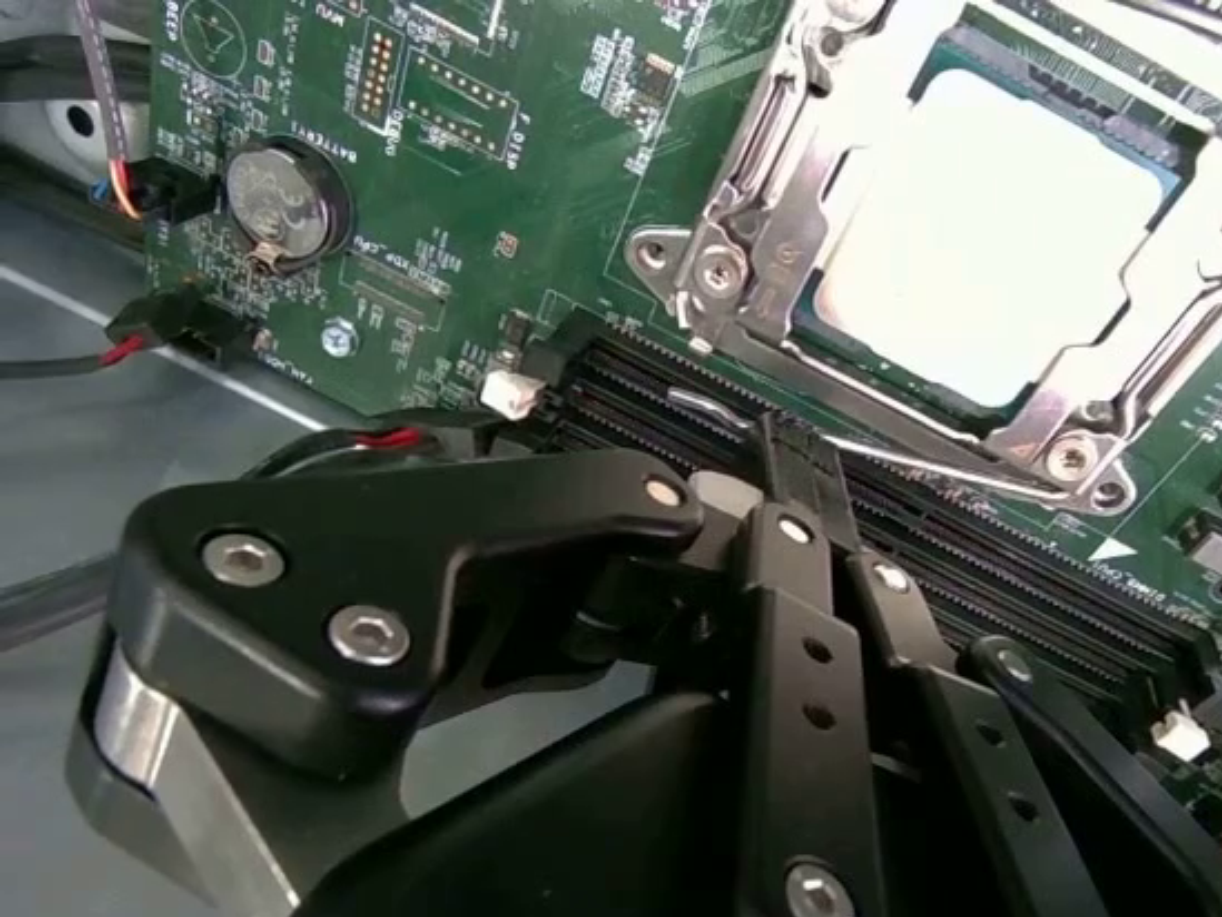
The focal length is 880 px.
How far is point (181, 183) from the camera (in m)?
0.16
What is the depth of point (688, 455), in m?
0.17
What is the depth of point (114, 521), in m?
0.15
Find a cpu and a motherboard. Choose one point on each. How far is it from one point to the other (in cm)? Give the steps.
Cpu: pixel (993, 225), depth ≈ 13.4 cm
Motherboard: pixel (510, 136), depth ≈ 15.0 cm
Offset in the image plane ≈ 8.0 cm
Depth offset = 15.0 − 13.4 = 1.6 cm
Distance = √(offset in the image plane² + depth offset²) = √(8.0² + 1.6²) = 8.2 cm
